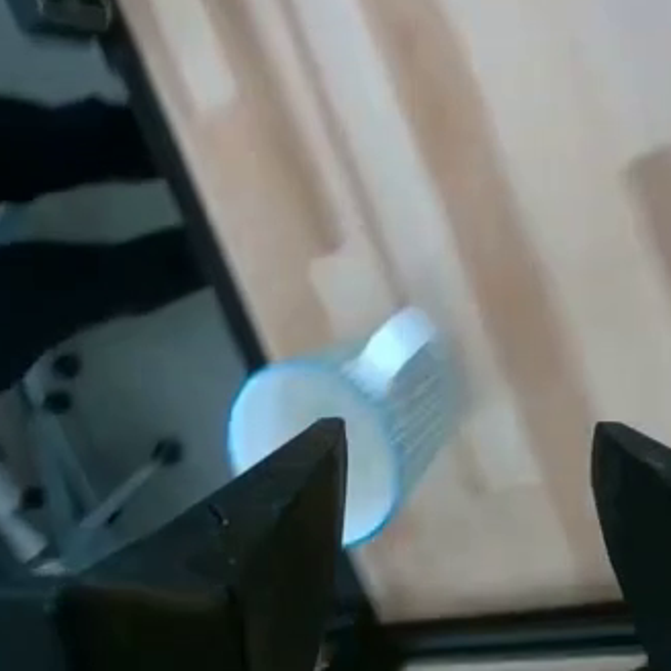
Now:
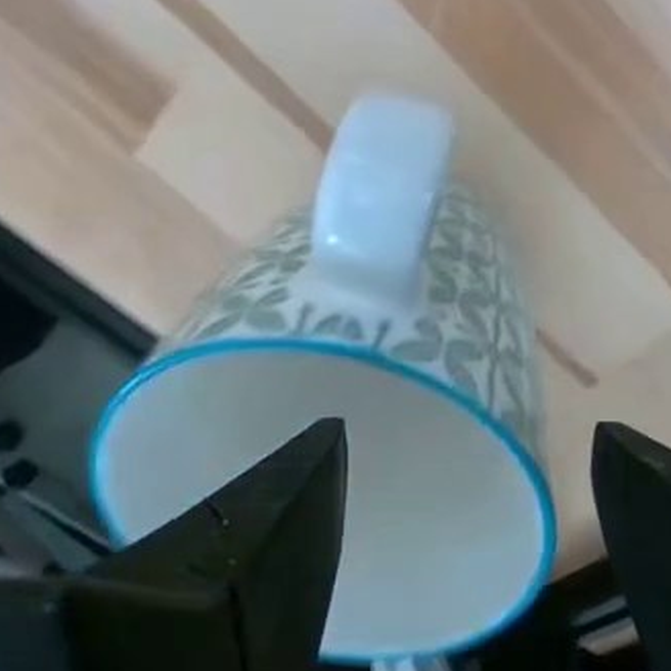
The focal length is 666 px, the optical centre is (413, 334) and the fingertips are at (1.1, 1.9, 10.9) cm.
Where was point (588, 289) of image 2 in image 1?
[492, 438]
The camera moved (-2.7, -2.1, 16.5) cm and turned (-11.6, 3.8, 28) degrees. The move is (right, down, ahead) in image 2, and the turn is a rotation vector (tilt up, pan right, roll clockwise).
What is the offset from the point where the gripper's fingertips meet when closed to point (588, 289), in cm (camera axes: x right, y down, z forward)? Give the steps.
Same point in image 1: (492, 438)
Lens distortion: small
Corrected for the turn = (492, 438) rotated by (11.6, -3.8, -28) degrees = (456, 269)
Parallax in x = 456 − 588 = -132 px
Pixels from centre = 456 − 413 = 43 px
Depth = (focal length × move right − pixels from centre × move ahead) ÷ parallax = (666 × (-2.7) − 43 × 16.5) ÷ (-132) = (-1798.2 − 709.5) ÷ (-132) = -2507.7 ÷ (-132) = 19.0 cm
Right of the camera = (x − centre x) × depth ÷ focal length = (588 − 413) × 19.0 ÷ 666 = 5.0 cm
Down from the camera = (y − centre y) × depth ÷ focal length = (289 − 334) × 19.0 ÷ 666 = -1.3 cm
From the fingertips = (right, down, depth) − fingertips = (5.0, -1.3, 19.0) − (1.1, 1.9, 10.9) = (3.9, -3.2, 8.1) cm
Is that point where the fingertips would close? no
